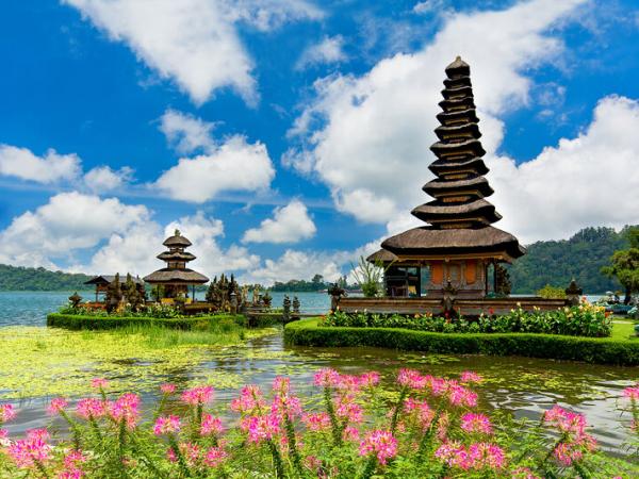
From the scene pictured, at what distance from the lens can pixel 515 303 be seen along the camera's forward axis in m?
19.6

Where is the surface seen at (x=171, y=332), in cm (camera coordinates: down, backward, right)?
(438, -2345, -693)

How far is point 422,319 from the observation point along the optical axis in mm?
20141

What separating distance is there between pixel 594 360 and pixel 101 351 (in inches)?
689

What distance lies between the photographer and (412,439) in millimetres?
3922

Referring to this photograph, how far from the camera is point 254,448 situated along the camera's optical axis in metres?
3.37

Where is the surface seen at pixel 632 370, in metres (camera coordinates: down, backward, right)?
(3.76, -14.28, 8.94)

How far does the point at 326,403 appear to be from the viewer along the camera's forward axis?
371 cm

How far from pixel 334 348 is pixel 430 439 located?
1680 cm

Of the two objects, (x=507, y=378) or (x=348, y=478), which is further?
(x=507, y=378)

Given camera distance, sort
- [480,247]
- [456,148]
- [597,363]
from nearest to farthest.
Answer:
1. [597,363]
2. [480,247]
3. [456,148]

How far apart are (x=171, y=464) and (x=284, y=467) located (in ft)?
2.78

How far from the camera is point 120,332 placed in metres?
27.0

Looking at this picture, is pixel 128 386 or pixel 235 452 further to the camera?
pixel 128 386

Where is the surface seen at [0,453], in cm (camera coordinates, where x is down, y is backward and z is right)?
(143, -333, -213)

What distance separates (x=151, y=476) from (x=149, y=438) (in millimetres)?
411

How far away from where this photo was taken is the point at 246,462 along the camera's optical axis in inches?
140

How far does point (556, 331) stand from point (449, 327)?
3.68m

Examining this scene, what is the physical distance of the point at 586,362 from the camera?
1581cm

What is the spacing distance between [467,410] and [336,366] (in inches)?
464

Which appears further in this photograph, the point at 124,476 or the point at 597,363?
the point at 597,363

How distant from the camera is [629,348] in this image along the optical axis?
1482 centimetres

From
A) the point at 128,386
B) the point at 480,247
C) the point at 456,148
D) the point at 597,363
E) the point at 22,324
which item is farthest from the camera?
the point at 22,324
